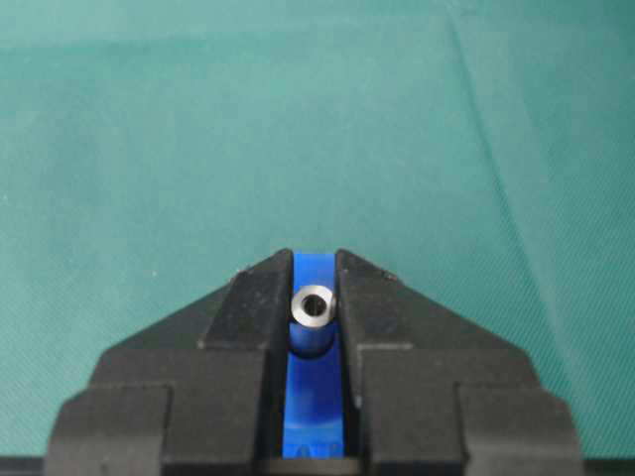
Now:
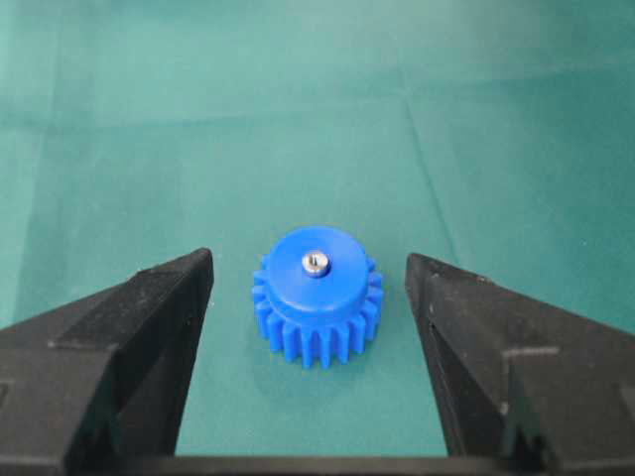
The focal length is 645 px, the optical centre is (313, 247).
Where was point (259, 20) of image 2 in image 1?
out of view
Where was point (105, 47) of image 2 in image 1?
out of view
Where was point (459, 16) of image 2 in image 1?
out of view
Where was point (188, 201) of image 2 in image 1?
[109, 180]
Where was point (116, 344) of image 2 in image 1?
on the gripper
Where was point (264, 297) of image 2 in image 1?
hidden
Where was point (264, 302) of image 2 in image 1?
hidden
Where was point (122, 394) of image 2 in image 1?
on the gripper
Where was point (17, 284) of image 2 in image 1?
out of view
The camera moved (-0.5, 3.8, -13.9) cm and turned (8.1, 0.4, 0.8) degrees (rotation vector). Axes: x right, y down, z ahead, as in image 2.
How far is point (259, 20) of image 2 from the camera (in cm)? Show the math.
Same point in image 1: out of view, so can't triangulate
Estimated depth ~ 48.7 cm
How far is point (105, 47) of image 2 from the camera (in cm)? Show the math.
Same point in image 1: out of view, so can't triangulate
Estimated depth ~ 47.0 cm
